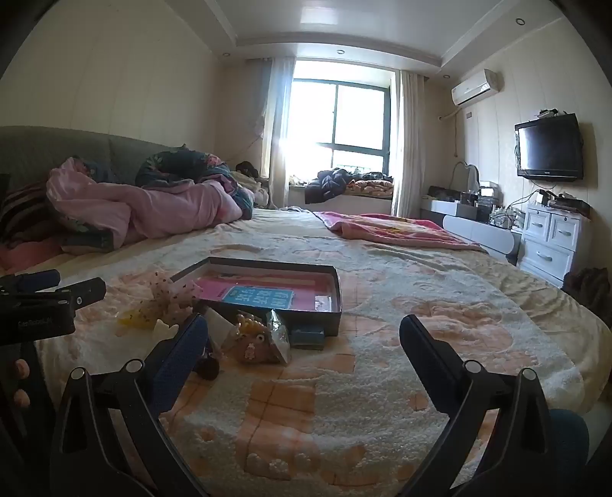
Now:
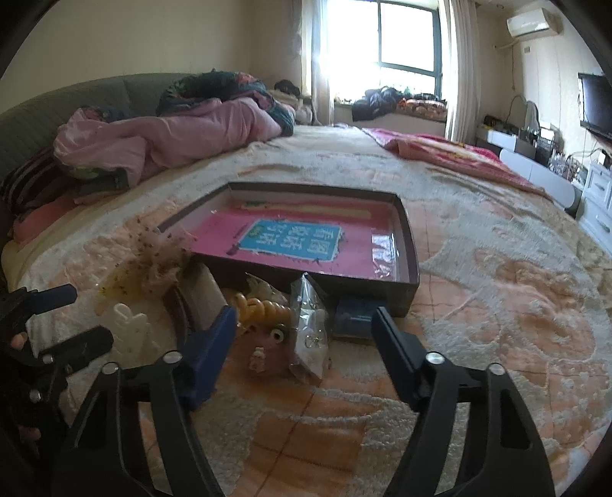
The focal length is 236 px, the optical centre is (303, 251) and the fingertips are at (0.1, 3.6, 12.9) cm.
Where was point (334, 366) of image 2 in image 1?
[293, 358]
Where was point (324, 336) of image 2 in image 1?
[287, 338]
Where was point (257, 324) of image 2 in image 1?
[247, 333]
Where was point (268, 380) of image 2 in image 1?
[255, 365]
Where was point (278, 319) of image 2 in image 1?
[261, 329]
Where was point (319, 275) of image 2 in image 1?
[281, 310]
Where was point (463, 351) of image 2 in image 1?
[375, 349]
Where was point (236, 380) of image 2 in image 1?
[235, 366]
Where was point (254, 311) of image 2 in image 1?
[247, 325]
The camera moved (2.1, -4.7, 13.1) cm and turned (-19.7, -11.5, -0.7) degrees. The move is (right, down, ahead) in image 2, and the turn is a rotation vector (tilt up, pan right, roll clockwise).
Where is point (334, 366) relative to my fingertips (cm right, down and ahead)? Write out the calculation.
Same point in image 1: (293, 358)
Lens distortion: small
Without the rotation = (293, 358) rotated by (19.7, 11.5, 0.7) degrees = (339, 271)
Parallax in y = 271 - 366 = -95 px
Pixels from centre = 271 - 251 = 20 px
Depth = (focal length · move down - pixels from centre · move ahead) / parallax = (236 · (-4.7) - 20 · 13.1) / (-95) = (-1109.2 - 262) / (-95) = -1371.2 / (-95) = 14.4 cm
Right of the camera ≈ 2.1 cm
Down from the camera ≈ 7.7 cm
From the fingertips = (right, down, depth) - fingertips = (2.1, 7.7, 14.4) - (0.1, 3.6, 12.9) = (2.0, 4.1, 1.5) cm
Between the fingers? no
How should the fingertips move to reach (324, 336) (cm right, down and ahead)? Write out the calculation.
Same point in image 1: (287, 338)
Lens distortion: small
Without the rotation = (287, 338) rotated by (19.7, 11.5, 0.7) degrees = (334, 253)
Parallax in y = 253 - 336 = -83 px
Pixels from centre = 253 - 251 = 2 px
Depth = (focal length · move down - pixels from centre · move ahead) / parallax = (236 · (-4.7) - 2 · 13.1) / (-83) = (-1109.2 - 26.2) / (-83) = -1135.4 / (-83) = 13.7 cm
Right of the camera ≈ 1.3 cm
Down from the camera ≈ 5.2 cm
From the fingertips = (right, down, depth) - fingertips = (1.3, 5.2, 13.7) - (0.1, 3.6, 12.9) = (1.2, 1.6, 0.8) cm
Between the fingers? maybe
